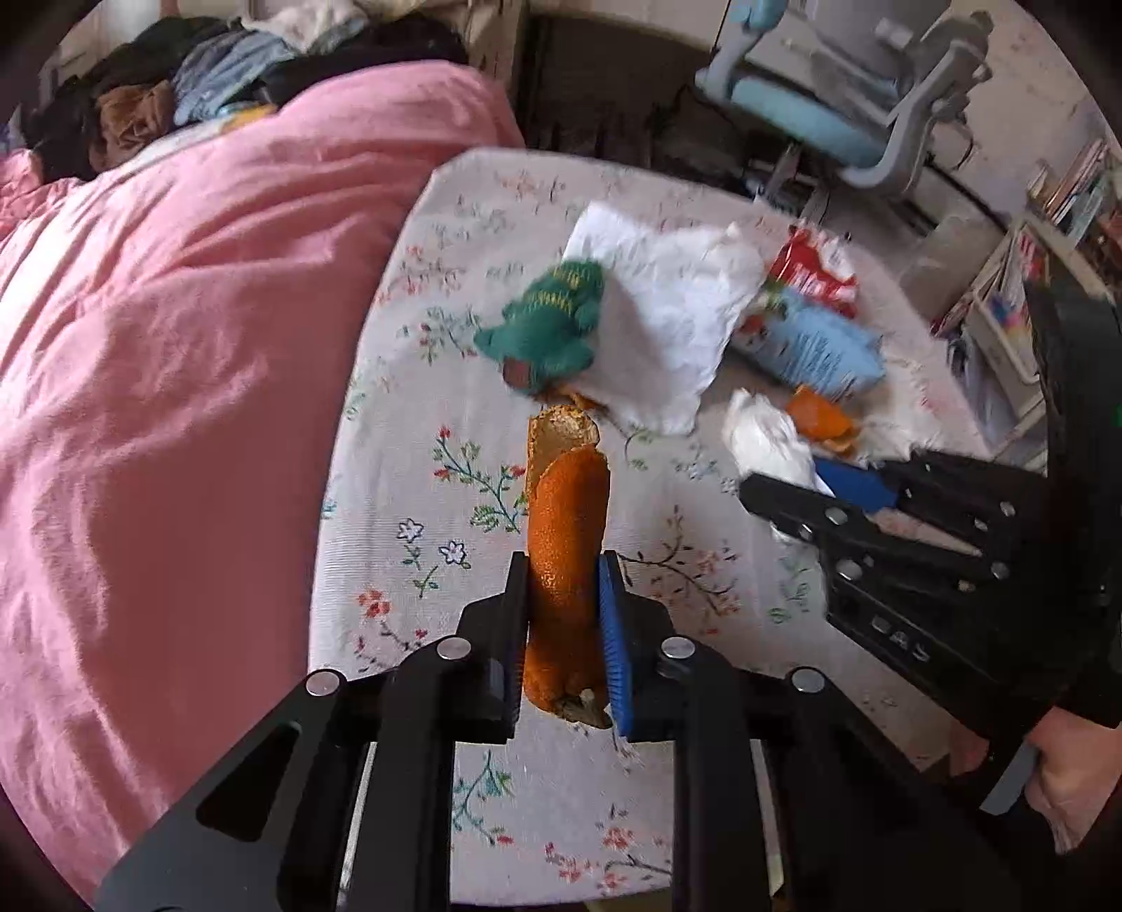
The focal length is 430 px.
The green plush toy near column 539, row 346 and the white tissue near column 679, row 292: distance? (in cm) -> 7.0cm
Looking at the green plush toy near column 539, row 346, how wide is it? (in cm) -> 5.7cm
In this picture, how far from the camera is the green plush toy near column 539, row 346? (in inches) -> 6.6in
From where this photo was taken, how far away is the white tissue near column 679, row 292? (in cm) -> 18.0cm
